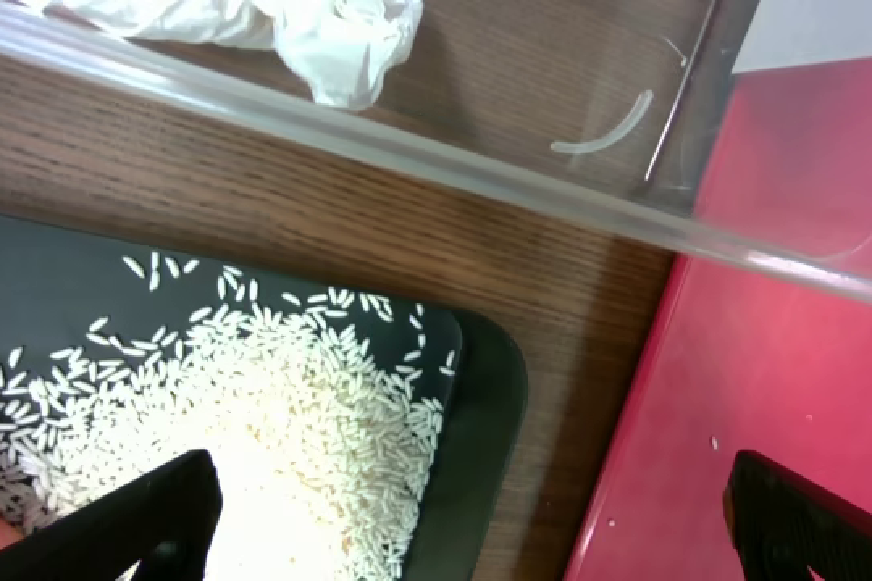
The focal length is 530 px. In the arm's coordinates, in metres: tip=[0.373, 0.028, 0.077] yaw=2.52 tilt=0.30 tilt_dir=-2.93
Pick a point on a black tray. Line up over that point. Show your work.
Black tray: at (47, 276)
Going straight down, the gripper lands at: (423, 333)
Error right in the picture ≈ -0.107 m
Error up in the picture ≈ 0.024 m
Picture right, in the arm's axes = (cos(yaw), sin(yaw)) = (cos(2.52), sin(2.52)) = (-0.813, 0.582)
Picture up, in the arm's axes = (-sin(yaw), cos(yaw)) = (-0.582, -0.813)
Move = error right × picture right + error up × picture up = -0.107 × (-0.813, 0.582) + 0.024 × (-0.582, -0.813) = (0.073, -0.082) m
Goal = tip + move = (0.373, 0.028) + (0.073, -0.082) = (0.446, -0.054) m
Length of the move = √(0.073² + (-0.082)²) = 0.110 m
Lined up before moving (within 0.02 m)? 0.110 ≥ 0.02, so no
